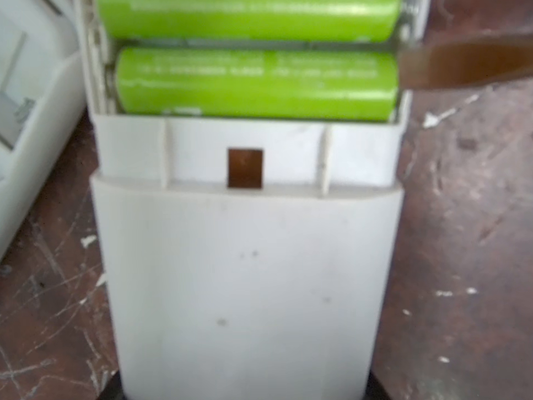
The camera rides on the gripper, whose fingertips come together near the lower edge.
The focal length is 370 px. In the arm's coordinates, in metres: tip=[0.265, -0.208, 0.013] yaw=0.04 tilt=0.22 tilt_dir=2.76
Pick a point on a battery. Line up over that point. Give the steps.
Battery: at (182, 82)
Spot straight below the gripper: (250, 369)
Offset right in the image: about -0.008 m
Offset up in the image: about 0.073 m
Image right, in the arm's axes = (cos(yaw), sin(yaw)) = (cos(0.04), sin(0.04)) = (0.999, 0.040)
Image up, in the arm's axes = (-sin(yaw), cos(yaw)) = (-0.040, 0.999)
Move = offset right * image right + offset up * image up = -0.008 * (0.999, 0.040) + 0.073 * (-0.040, 0.999) = (-0.011, 0.073) m
Target = tip + move = (0.265, -0.208) + (-0.011, 0.073) = (0.254, -0.135) m
Length of the move = sqrt((-0.011)^2 + 0.073^2) = 0.074 m
Lined up to begin with (within 0.02 m)? 0.074 >= 0.02, so no
